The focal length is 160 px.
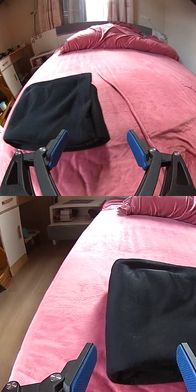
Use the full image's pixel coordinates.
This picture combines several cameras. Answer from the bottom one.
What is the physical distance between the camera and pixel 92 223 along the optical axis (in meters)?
0.797

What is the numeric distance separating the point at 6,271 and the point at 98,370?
1.214 metres

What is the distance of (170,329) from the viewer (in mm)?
196

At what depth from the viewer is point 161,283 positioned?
261mm

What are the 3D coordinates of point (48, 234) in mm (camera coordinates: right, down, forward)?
(-536, -606, 1544)

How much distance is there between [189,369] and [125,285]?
7.73 inches

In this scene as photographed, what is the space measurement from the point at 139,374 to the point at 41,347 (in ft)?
0.592

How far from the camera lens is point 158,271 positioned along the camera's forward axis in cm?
28.4

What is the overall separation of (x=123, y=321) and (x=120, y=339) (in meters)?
0.028

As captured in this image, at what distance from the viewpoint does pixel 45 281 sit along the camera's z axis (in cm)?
122.3

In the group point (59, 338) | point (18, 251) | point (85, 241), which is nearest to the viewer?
point (59, 338)

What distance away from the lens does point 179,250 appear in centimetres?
53.1

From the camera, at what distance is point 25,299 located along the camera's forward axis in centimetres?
107.8

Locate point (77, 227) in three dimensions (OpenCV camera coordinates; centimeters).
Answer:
(-21.7, -63.7, 146.7)

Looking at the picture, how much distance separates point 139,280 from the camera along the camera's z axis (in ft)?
0.889

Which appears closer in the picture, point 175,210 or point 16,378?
point 16,378

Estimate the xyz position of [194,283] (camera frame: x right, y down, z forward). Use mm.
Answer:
(174, -21, 257)

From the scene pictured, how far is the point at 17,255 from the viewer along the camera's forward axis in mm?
1310

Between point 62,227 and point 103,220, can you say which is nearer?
point 103,220

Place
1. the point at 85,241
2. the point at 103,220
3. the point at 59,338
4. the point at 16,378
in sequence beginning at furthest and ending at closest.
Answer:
the point at 103,220 > the point at 85,241 > the point at 59,338 > the point at 16,378

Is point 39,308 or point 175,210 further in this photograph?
point 175,210

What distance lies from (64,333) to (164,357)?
193 millimetres

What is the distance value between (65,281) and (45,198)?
68.27 inches
